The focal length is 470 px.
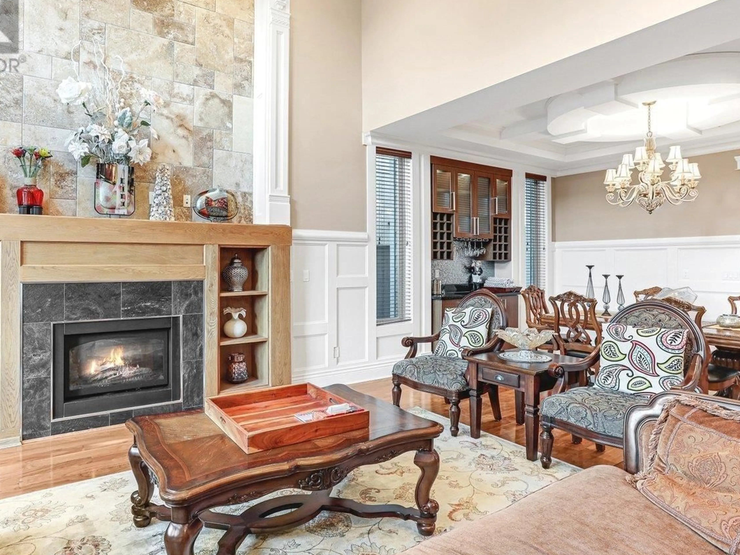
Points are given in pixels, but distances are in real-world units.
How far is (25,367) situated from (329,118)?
3382mm

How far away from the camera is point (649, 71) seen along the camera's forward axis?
13.8 ft

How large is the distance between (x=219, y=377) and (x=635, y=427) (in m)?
3.09

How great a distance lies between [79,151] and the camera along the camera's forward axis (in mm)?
3390

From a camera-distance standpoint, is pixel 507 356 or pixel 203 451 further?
pixel 507 356

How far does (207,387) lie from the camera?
381 centimetres

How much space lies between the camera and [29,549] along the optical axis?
193 cm

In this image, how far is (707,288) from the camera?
6085 millimetres

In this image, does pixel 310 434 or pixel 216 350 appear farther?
pixel 216 350

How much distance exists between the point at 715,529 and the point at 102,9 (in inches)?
190

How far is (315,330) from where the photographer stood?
4696mm

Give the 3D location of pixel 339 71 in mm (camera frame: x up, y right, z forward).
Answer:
(2106, -317, 4821)

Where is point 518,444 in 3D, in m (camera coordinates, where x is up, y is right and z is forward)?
(-1.13, 1.00, 3.21)

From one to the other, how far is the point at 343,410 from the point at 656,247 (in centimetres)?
614

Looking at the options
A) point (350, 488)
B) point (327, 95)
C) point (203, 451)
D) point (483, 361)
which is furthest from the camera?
point (327, 95)

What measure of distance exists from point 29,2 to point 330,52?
2.53 m

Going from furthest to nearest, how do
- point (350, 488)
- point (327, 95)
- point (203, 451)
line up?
point (327, 95) > point (350, 488) > point (203, 451)

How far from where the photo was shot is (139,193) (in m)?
3.83

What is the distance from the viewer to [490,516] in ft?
4.86

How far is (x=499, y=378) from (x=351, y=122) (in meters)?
3.09

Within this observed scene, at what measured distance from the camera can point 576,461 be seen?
2967 millimetres

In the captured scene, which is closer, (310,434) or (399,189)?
(310,434)

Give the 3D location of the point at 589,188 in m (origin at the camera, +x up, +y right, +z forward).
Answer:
(1.36, 3.35, 7.34)
